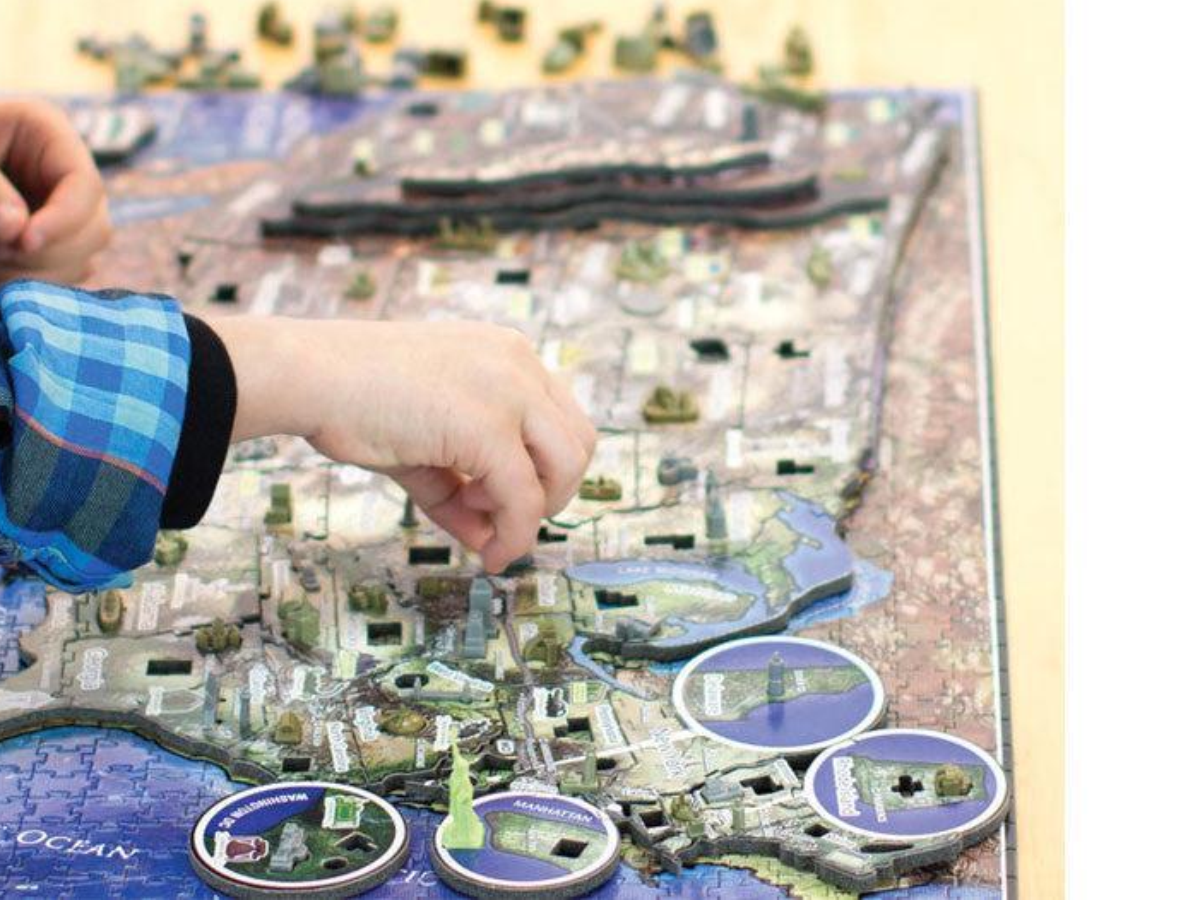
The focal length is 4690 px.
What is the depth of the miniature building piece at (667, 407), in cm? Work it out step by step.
Edge pixels: (642, 408), (698, 408)
Physical span ≈ 2.0 cm
Apparent span = 698 - 642 = 56 px
Depth = focal length * physical span / apparent span = 4690 * 2.0 / 56 = 167.5 cm
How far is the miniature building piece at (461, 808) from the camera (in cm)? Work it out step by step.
Edge pixels: (456, 741), (455, 850)
Physical span ≈ 3.4 cm
Apparent span = sqrt((456 - 455)^2 + (850 - 741)^2) = 109 px
Depth = focal length * physical span / apparent span = 4690 * 3.4 / 109 = 146.3 cm
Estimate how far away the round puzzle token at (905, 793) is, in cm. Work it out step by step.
Edge pixels: (803, 786), (1006, 786)
Physical span ≈ 6.3 cm
Apparent span = 1006 - 803 = 203 px
Depth = focal length * physical span / apparent span = 4690 * 6.3 / 203 = 145.6 cm
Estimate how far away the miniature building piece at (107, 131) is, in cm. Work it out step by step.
Edge pixels: (72, 123), (158, 124)
Physical span ≈ 3.5 cm
Apparent span = sqrt((158 - 72)^2 + (124 - 123)^2) = 86 px
Depth = focal length * physical span / apparent span = 4690 * 3.5 / 86 = 190.9 cm
